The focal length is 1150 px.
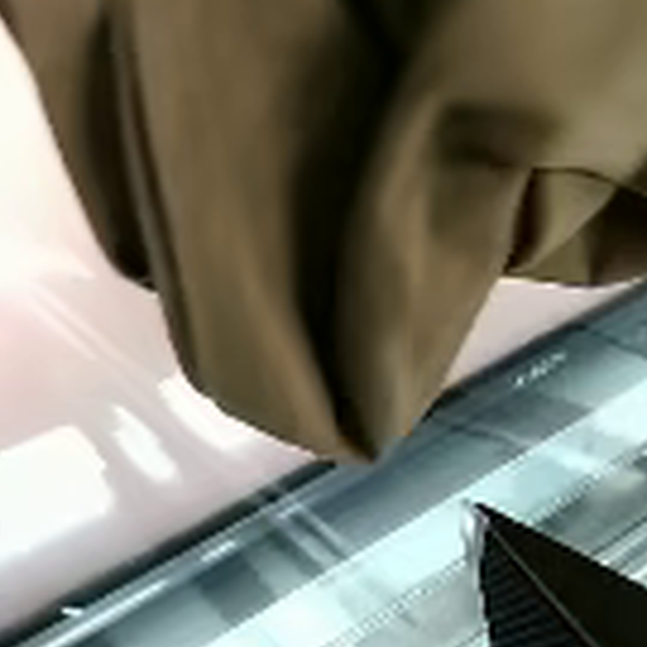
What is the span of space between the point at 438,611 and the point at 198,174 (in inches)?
10.00

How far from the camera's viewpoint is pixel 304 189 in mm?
305

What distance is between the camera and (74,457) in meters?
0.312

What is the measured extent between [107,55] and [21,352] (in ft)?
0.255

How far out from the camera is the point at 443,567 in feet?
1.482

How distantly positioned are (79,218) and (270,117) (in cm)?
5.3

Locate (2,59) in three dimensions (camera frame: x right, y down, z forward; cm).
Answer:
(-6.9, -5.7, 24.7)

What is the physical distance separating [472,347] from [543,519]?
0.116 meters

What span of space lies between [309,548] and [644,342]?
17.4 centimetres

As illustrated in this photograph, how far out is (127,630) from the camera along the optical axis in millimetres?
353

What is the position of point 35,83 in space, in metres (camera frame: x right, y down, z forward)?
(-0.062, -0.052, 0.248)

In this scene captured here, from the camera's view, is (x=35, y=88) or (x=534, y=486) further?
(x=534, y=486)

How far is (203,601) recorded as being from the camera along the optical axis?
1.218ft

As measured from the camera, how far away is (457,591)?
46.8cm

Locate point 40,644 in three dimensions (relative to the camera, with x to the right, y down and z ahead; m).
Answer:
(-0.084, 0.096, 0.334)

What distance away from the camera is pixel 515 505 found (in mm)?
465

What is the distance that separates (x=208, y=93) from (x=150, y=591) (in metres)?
0.164

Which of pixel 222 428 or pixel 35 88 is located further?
pixel 222 428

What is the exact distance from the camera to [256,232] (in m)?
0.299

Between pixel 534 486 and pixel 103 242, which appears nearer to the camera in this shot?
pixel 103 242

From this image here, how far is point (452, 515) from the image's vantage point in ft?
1.444
